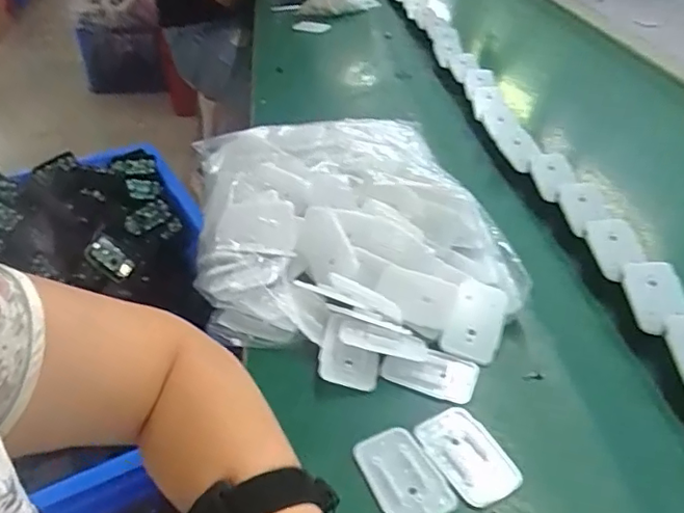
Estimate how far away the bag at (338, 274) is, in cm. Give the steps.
Edges: (196, 280), (529, 280)
Actual size ≈ 32.5 cm
Size in pixels = 529 − 196 = 333 px
Focal length ≈ 590 px
Distance from the camera = focal length × actual size / size in pixels = 590 × 32.5 / 333 = 57.6 cm
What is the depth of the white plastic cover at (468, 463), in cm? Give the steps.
Edges: (435, 415), (503, 499)
Actual size ≈ 7.4 cm
Size in pixels = √((503 − 435)² + (499 − 415)²) = 108 px
Distance from the camera = focal length × actual size / size in pixels = 590 × 7.4 / 108 = 40.4 cm
